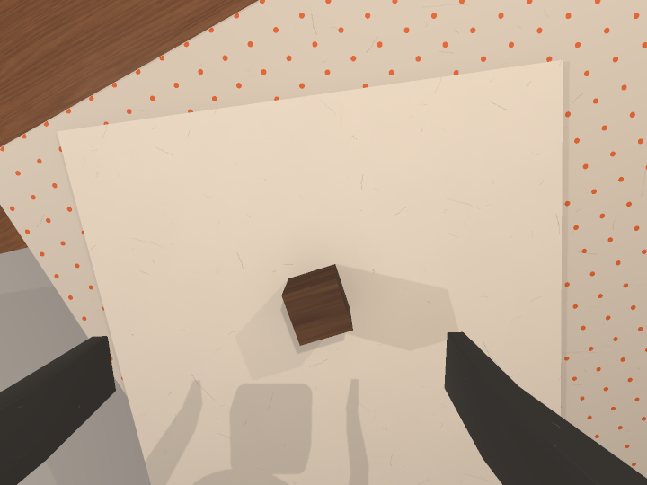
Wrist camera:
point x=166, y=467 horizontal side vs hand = left
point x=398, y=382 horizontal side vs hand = right
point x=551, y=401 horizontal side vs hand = right
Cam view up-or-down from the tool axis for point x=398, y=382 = down
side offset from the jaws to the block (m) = right: 0.007
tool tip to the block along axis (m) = 0.109
